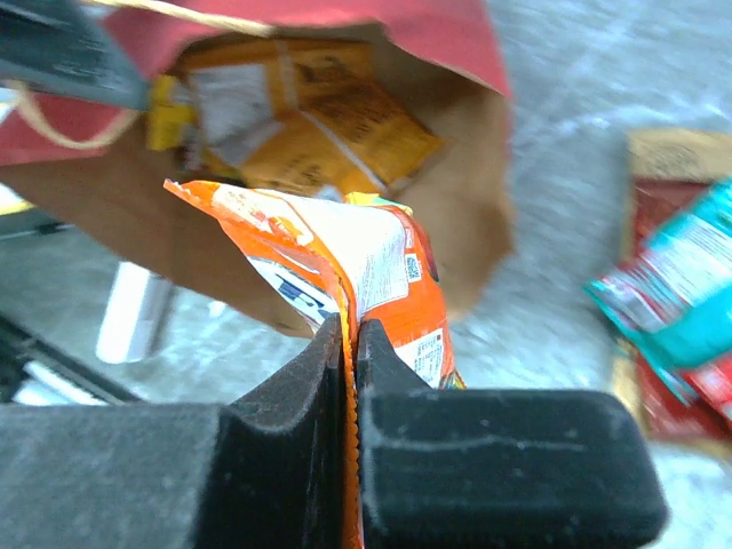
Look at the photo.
Q: Let me know the depth of the spot at (574, 454). Give it in m. Tell me briefly.
A: Around 0.032 metres.
Q: Let me know the depth of the spot at (254, 329). Give it in m. Tell me briefly.
A: Around 0.440 metres.
Q: Let me know the depth of the spot at (204, 160). Give it in m. Tell me briefly.
A: Around 0.423 metres.
Q: Let me know the depth of the spot at (659, 98). Give it in m. Tell me briefly.
A: Around 0.444 metres.
Q: Let me know the depth of the spot at (574, 206). Give it in m. Tell me briefly.
A: Around 0.434 metres.
Q: Let me know the depth of the spot at (472, 515). Give it in m. Tell me briefly.
A: Around 0.030 metres.
